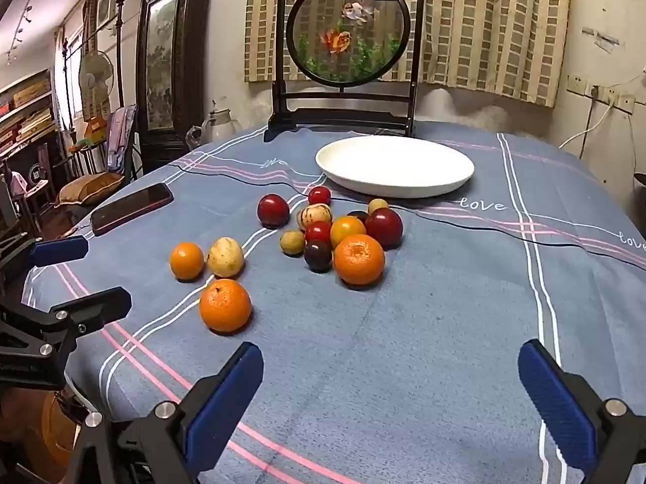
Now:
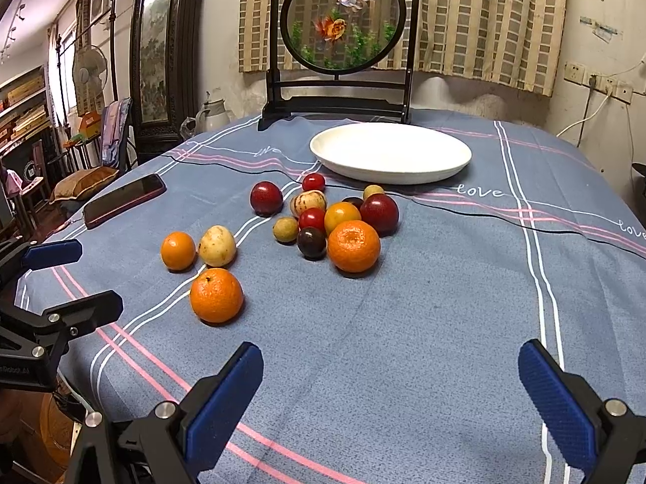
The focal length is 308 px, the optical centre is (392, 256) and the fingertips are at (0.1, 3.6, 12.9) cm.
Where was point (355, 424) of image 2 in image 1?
[360, 430]
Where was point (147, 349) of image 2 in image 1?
[158, 356]
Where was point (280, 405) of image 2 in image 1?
[288, 412]
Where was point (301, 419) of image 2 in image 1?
[309, 425]
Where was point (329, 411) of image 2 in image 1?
[335, 418]
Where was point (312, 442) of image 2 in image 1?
[319, 447]
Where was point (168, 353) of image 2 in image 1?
[179, 361]
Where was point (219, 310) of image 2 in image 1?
[229, 320]
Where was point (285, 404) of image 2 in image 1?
[293, 411]
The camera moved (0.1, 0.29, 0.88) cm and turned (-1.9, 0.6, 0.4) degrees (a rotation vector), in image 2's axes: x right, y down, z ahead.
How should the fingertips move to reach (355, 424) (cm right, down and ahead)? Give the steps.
Match in image 1: (360, 430)
Lens distortion: too large to triangulate
Estimated depth ≈ 15.3 cm
Right of the camera ≈ -2.1 cm
Down from the camera ≈ 9.4 cm
From the fingertips = (right, down, depth) - fingertips = (-2.1, 9.4, 15.3) - (0.1, 3.6, 12.9) = (-2.2, 5.8, 2.4) cm
Between the fingers? no
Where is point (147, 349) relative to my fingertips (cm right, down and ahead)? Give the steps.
Match in image 1: (158, 356)
Lens distortion: too large to triangulate
Estimated depth ≈ 16.5 cm
Right of the camera ≈ -17.9 cm
Down from the camera ≈ 6.8 cm
From the fingertips = (right, down, depth) - fingertips = (-17.9, 6.8, 16.5) - (0.1, 3.6, 12.9) = (-18.0, 3.2, 3.6) cm
Between the fingers? no
